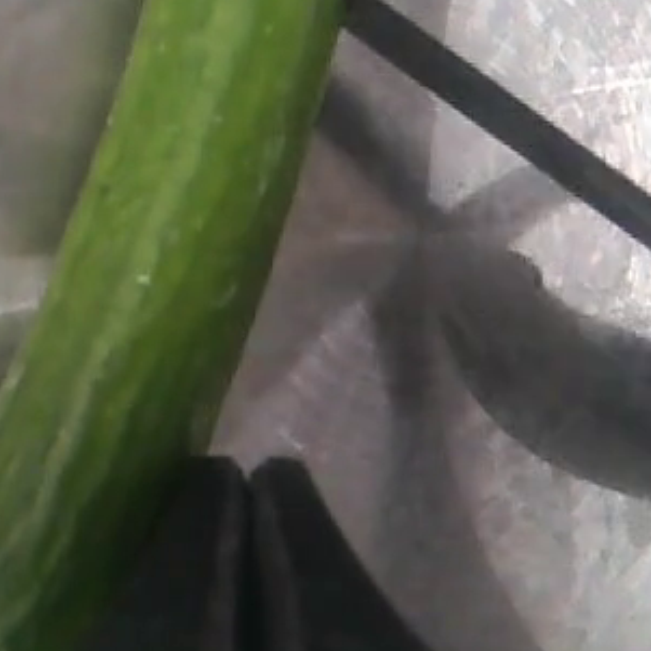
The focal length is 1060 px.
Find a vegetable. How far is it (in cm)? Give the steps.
Position in the image: (120, 375)
Edge pixels: (19, 354), (211, 433)
Span in pixels = √((211 − 19)² + (433 − 354)²) = 208 px
True span ≈ 2.2 cm
Distance = focal length × true span / span in pixels = 1060 × 2.2 / 208 = 11.2 cm
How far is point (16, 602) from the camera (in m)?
0.102
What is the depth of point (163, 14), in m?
0.115
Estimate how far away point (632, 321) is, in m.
0.175
